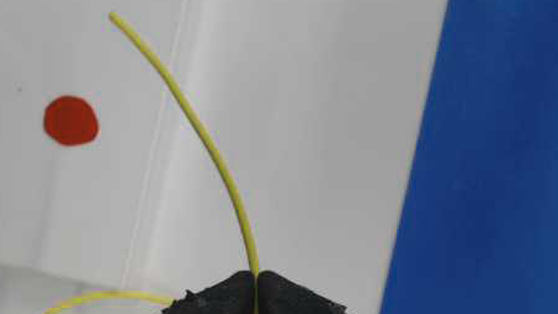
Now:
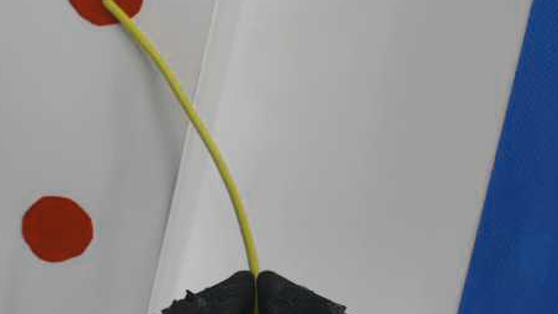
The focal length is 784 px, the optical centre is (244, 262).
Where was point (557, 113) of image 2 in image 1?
out of view
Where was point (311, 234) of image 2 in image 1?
out of view
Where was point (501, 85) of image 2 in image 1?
out of view
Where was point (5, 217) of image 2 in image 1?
out of view
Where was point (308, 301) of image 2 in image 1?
on the gripper
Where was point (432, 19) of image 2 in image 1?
out of view
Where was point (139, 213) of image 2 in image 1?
out of view
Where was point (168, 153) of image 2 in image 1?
out of view
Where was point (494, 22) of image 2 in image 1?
out of view
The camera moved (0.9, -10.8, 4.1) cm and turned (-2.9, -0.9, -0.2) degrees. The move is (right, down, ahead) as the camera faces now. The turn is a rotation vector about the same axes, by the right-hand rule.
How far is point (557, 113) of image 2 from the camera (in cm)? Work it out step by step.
Same point in image 1: out of view, so can't triangulate
Depth ~ 22.6 cm
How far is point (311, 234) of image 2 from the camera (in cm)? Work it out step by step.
Same point in image 1: out of view, so can't triangulate
Depth ~ 22.2 cm
